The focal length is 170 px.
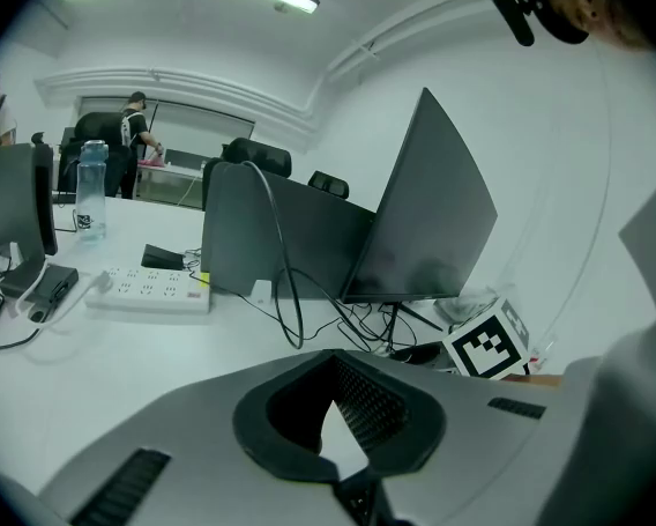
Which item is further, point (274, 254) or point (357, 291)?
point (274, 254)

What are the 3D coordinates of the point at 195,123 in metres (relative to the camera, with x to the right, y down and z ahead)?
(-2.166, -2.285, 1.974)

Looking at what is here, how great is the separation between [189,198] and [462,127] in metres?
3.600

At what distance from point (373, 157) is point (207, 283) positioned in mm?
1729

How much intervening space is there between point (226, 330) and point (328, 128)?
301.4cm

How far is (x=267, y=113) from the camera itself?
7.249 ft

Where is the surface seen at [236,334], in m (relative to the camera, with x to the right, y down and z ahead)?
(-0.157, 0.122, 0.266)

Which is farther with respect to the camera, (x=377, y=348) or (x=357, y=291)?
(x=377, y=348)

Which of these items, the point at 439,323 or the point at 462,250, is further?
the point at 439,323

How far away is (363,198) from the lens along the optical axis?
5.159ft

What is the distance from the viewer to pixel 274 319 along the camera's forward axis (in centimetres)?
33.4

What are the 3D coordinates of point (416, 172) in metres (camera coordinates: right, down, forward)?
(0.133, -0.136, 0.228)

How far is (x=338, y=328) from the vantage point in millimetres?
381

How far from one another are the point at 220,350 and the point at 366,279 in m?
0.262

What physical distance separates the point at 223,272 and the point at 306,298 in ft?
0.667

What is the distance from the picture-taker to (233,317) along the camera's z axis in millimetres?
296

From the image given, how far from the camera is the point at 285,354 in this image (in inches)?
10.75

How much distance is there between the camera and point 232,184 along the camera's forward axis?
23.4 cm

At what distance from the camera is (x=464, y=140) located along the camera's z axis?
2.563 ft

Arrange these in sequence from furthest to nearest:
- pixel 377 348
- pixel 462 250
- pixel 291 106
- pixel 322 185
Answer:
pixel 291 106, pixel 322 185, pixel 462 250, pixel 377 348

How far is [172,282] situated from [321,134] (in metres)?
3.076

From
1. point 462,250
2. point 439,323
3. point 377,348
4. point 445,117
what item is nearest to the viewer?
point 445,117

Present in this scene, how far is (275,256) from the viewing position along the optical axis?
32.4cm
